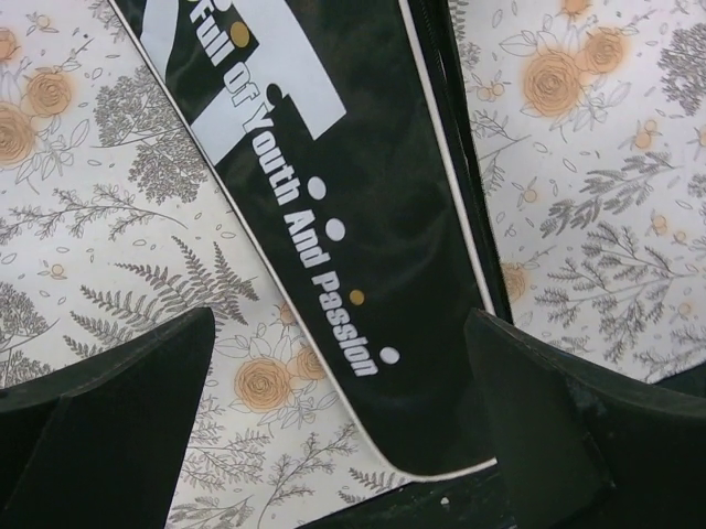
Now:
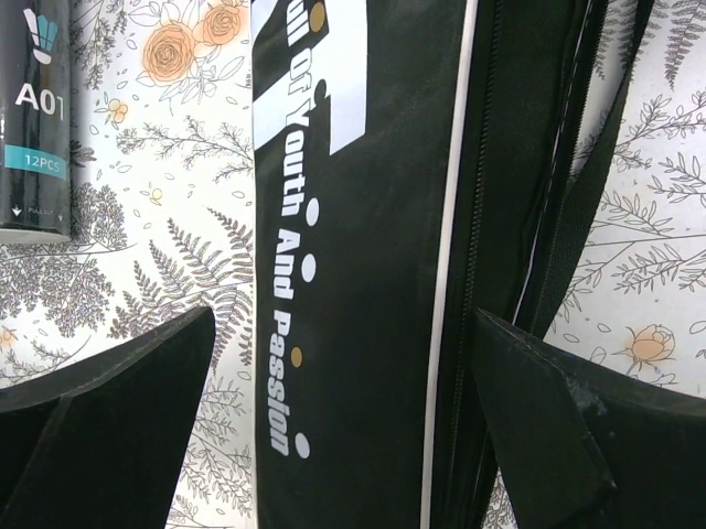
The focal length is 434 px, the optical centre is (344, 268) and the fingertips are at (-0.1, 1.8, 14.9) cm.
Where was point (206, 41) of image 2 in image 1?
[41, 113]
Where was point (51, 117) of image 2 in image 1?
out of view
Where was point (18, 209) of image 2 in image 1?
out of view
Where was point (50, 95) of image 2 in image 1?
out of view
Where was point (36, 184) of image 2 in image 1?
out of view
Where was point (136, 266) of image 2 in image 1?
[67, 339]
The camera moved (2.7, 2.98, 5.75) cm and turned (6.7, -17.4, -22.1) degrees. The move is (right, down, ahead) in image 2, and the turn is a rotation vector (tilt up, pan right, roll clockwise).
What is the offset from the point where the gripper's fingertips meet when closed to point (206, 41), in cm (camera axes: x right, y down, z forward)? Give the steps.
In image 1: (41, 113)
Lens distortion: small
With the camera's turn undone = (41, 113) rotated by (-6.7, 17.4, 22.1) degrees = (268, 120)
Parallax in y = 120 − 41 = 79 px
Pixels from centre = 120 − 268 = -148 px
Depth = (focal length × move down − pixels from centre × move ahead) ÷ parallax = (434 × 2.98 − (-148) × 5.75) ÷ 79 = (1293.32 − (-851)) ÷ 79 = 2144.32 ÷ 79 = 27.1 cm
Right of the camera ≈ -8.7 cm
Down from the camera ≈ -14.4 cm
From the fingertips = (right, down, depth) − fingertips = (-8.7, -14.4, 27.1) − (-0.1, 1.8, 14.9) = (-8.6, -16.2, 12.2) cm
Is that point where the fingertips would close? no
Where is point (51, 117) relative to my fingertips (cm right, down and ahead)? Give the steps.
In image 1: out of view, so can't triangulate
Estimated depth ≈ 26.3 cm
Right of the camera ≈ -18.0 cm
Down from the camera ≈ -9.3 cm
From the fingertips = (right, down, depth) − fingertips = (-18.0, -9.3, 26.3) − (-0.1, 1.8, 14.9) = (-17.9, -11.1, 11.4) cm
Is that point where the fingertips would close? no
